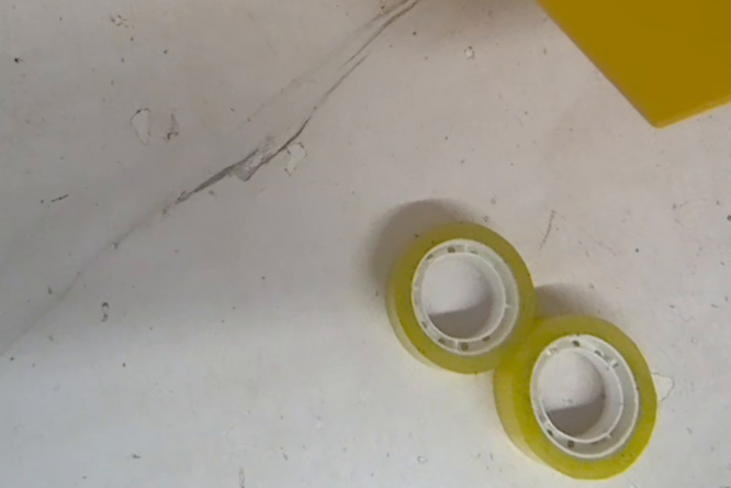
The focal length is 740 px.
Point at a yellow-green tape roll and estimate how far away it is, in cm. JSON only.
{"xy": [572, 384], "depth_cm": 25.7}
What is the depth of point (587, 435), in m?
0.250
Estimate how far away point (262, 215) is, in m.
0.261
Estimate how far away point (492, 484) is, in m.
0.248
